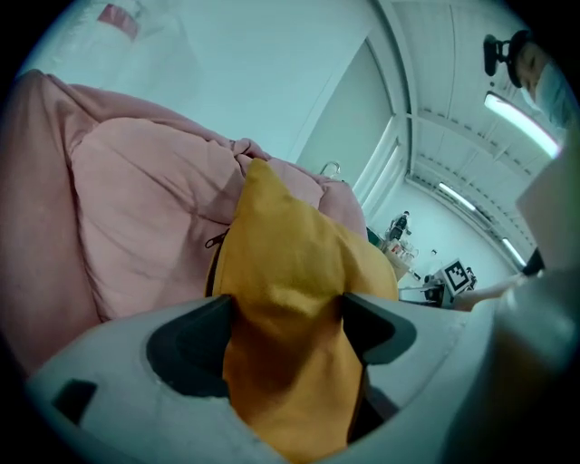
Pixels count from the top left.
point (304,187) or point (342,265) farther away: Point (304,187).
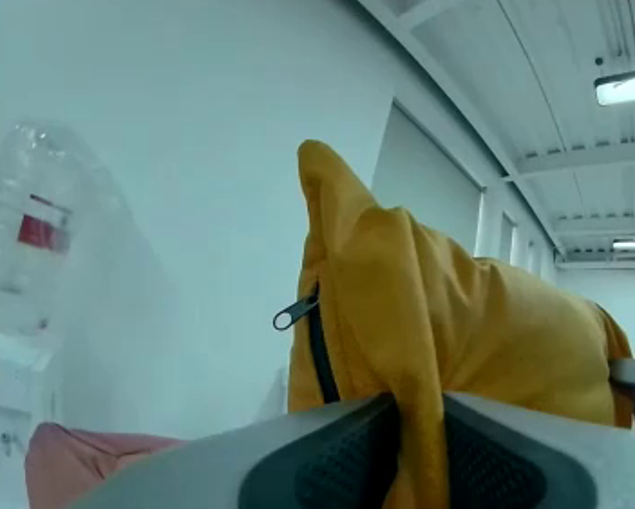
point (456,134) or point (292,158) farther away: Point (456,134).
